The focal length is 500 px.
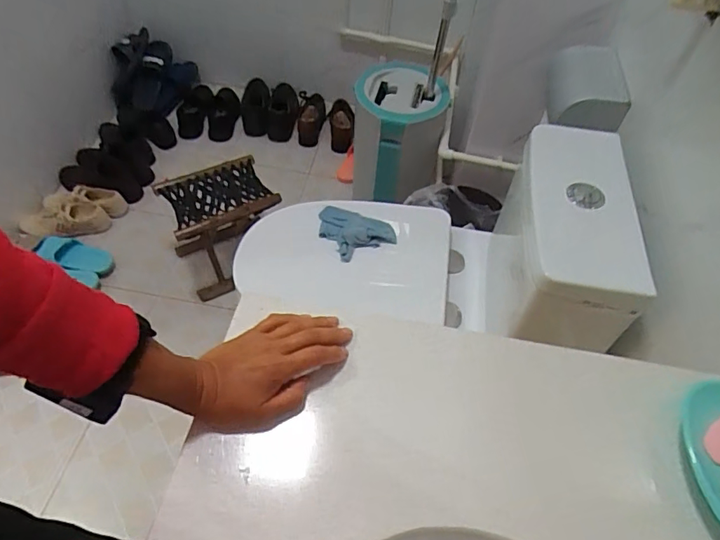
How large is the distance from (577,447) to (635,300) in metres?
0.314

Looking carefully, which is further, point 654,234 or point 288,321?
point 654,234

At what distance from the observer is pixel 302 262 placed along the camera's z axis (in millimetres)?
1160

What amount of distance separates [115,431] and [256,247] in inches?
22.36

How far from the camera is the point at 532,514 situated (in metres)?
0.418

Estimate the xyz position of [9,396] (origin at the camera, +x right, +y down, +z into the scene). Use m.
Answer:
(-0.847, 0.305, 1.200)

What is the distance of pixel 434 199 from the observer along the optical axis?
141.4 centimetres

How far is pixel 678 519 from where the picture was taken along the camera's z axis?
41.4 centimetres

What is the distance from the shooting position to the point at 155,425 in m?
1.215

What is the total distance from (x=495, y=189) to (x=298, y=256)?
2.518ft

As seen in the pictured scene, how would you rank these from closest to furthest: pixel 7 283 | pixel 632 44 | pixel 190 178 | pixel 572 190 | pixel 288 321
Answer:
1. pixel 7 283
2. pixel 288 321
3. pixel 572 190
4. pixel 632 44
5. pixel 190 178

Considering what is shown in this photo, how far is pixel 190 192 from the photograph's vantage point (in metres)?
1.339

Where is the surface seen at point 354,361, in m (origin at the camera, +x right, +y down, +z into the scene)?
(-0.006, 0.090, 0.484)

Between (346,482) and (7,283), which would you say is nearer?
(7,283)

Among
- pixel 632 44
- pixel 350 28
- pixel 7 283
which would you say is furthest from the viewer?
pixel 350 28

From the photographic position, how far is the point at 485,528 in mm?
402

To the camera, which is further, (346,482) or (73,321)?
(346,482)

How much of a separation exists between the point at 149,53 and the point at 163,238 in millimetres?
778

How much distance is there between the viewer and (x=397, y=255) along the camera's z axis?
1157 mm

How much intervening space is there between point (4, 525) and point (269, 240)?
27.35 inches

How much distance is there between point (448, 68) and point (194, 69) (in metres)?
1.006

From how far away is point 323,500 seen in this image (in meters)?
0.410

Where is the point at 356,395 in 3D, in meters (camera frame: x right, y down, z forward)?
(-0.003, 0.118, 0.466)
